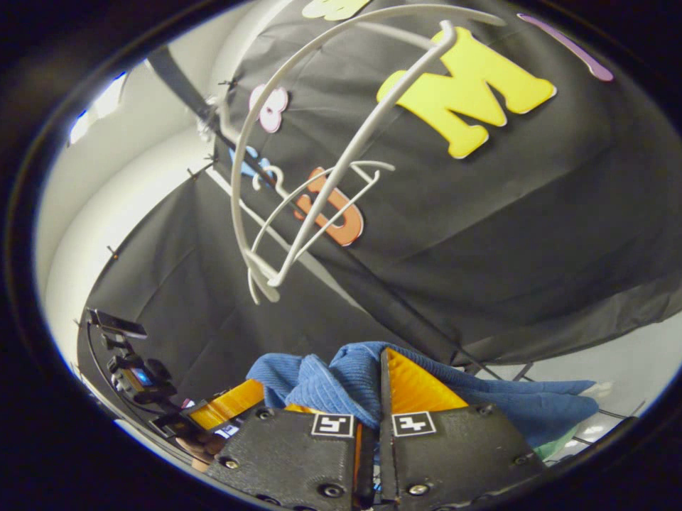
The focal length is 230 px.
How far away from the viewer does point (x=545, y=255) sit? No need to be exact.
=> 46 centimetres
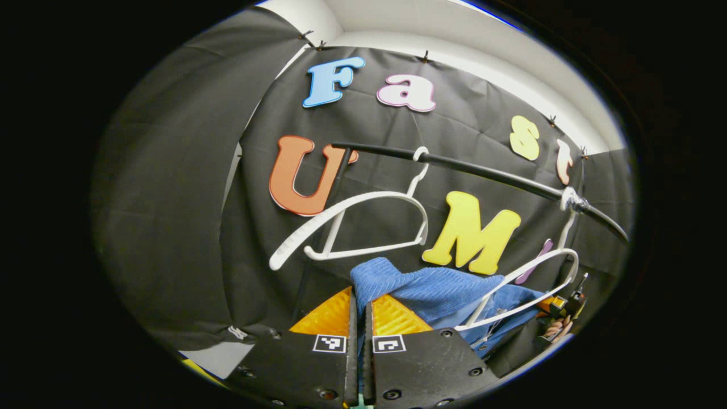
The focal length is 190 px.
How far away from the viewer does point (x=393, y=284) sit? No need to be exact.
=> 12 centimetres
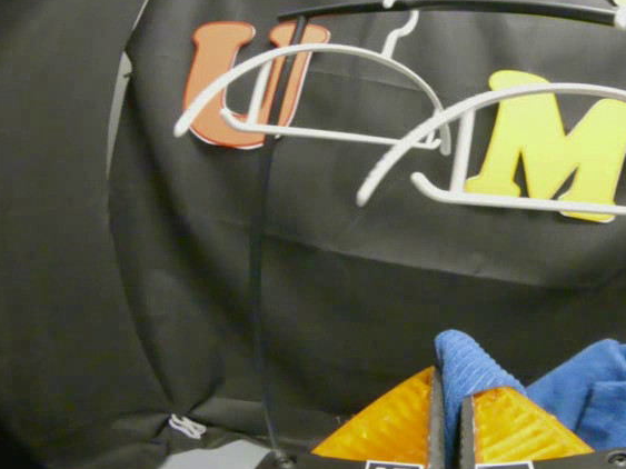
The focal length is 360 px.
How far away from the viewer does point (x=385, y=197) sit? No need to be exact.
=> 62 centimetres
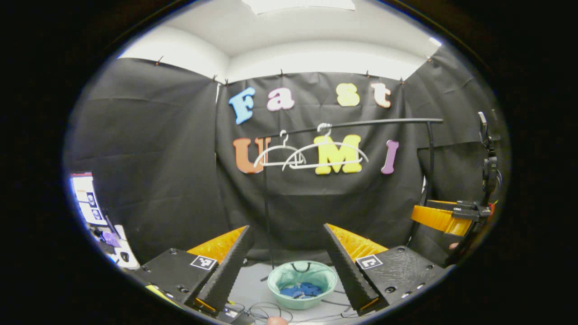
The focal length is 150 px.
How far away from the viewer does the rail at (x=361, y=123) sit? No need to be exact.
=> 45 centimetres
